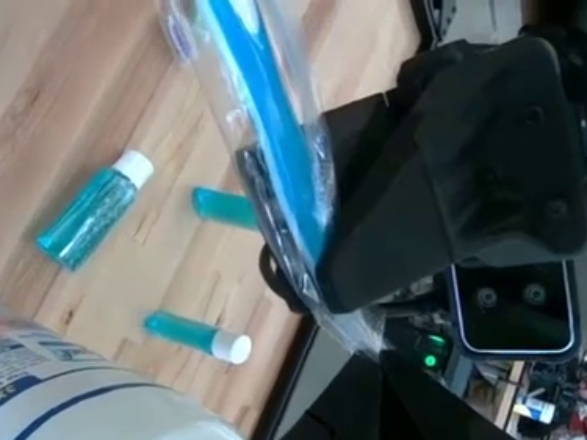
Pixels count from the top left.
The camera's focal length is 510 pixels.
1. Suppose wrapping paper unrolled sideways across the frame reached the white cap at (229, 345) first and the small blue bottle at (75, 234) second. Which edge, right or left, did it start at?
Right
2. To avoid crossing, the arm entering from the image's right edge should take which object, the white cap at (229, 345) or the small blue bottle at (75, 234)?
The white cap
